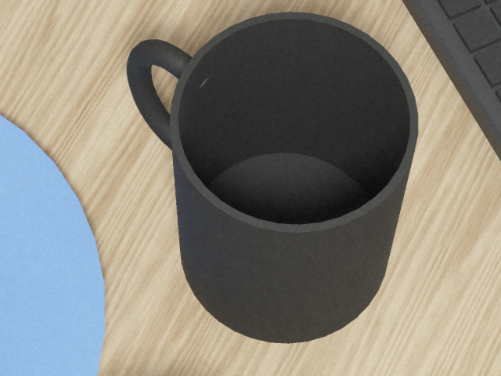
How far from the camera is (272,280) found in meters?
0.569

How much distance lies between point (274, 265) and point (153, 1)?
0.192 metres

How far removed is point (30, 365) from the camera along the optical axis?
0.615 m

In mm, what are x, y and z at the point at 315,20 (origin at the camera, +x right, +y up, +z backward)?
(24, 62, -564)

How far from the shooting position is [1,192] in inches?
25.46

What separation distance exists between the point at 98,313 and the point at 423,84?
182mm

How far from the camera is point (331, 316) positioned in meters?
0.613

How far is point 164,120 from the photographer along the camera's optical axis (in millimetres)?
633

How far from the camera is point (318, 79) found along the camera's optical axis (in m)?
0.602

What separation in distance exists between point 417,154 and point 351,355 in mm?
98

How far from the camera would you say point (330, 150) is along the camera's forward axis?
2.138ft

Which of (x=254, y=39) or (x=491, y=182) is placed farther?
(x=491, y=182)

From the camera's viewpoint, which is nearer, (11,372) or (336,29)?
(336,29)

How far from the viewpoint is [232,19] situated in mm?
698

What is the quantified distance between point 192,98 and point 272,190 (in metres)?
0.097

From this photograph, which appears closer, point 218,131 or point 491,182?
point 218,131

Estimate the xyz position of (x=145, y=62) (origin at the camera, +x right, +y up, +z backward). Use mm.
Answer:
(-40, 48, -585)

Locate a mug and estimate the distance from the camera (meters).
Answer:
[283,159], 0.663 meters
